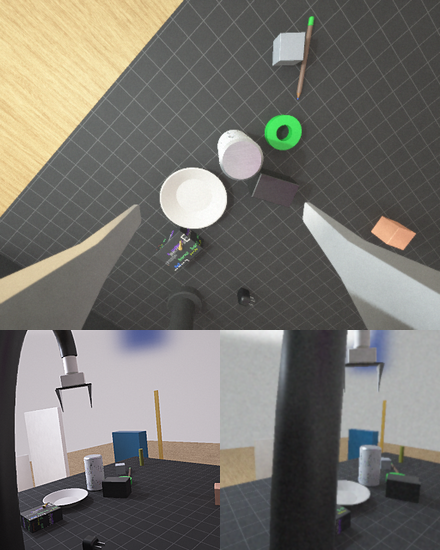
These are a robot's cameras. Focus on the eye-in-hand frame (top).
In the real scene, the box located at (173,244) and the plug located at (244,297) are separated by 9 in, point to point.
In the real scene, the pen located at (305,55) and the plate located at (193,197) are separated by 14 in, point to point.
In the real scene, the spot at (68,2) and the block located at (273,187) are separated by 49 in, point to point.
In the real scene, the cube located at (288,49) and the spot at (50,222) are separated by 24 in, point to point.
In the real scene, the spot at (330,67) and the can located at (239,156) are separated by 10 in, point to point.
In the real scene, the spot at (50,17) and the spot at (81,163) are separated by 39 in, point to point.
